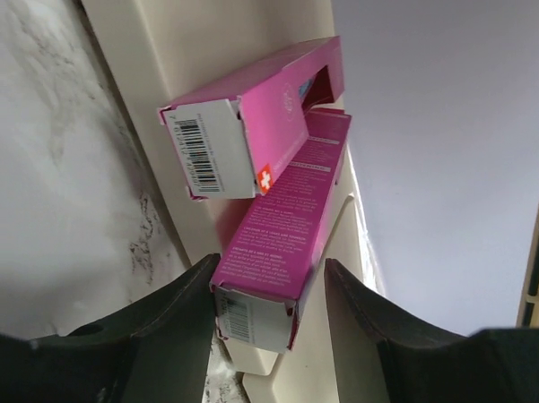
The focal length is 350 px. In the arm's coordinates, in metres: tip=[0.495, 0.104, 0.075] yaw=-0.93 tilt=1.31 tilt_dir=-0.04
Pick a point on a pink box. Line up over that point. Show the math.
Pink box: at (278, 224)
Going straight down, the gripper lands at: (168, 256)
Error right in the picture ≈ -0.007 m, after correcting for the viewing angle (in raw pixels, the point is right of the landing spot)
Error up in the picture ≈ 0.016 m
Picture right, in the arm's axes = (cos(yaw), sin(yaw)) = (cos(-0.93), sin(-0.93)) = (0.598, -0.802)
Picture up, in the arm's axes = (-sin(yaw), cos(yaw)) = (0.802, 0.598)
Move = error right × picture right + error up × picture up = -0.007 × (0.598, -0.802) + 0.016 × (0.802, 0.598) = (0.009, 0.015) m
Goal = tip + move = (0.495, 0.104) + (0.009, 0.015) = (0.504, 0.119) m
Length of the move = √(0.009² + 0.015²) = 0.017 m
Already lined up (within 0.02 m)? 0.017 < 0.02, so yes
